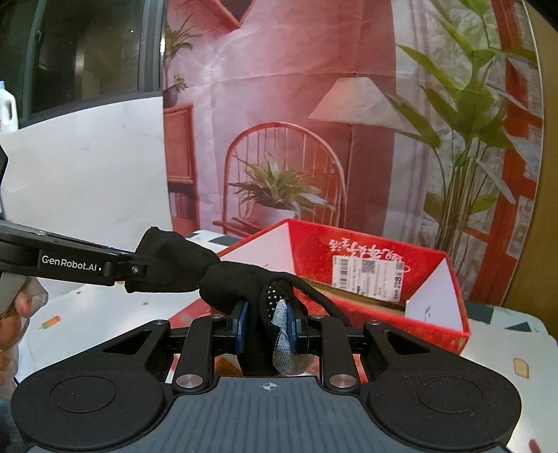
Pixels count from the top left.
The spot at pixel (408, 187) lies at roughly 54 cm from the camera.
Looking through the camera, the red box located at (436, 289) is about 32 cm away.
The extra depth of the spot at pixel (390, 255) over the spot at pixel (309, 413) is 36 cm.
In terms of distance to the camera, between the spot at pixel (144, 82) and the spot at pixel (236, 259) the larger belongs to the spot at pixel (144, 82).
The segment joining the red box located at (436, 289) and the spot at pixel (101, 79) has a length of 155 cm.
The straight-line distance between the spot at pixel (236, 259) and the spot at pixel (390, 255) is 25 cm.
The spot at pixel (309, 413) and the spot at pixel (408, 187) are 62 cm apart.
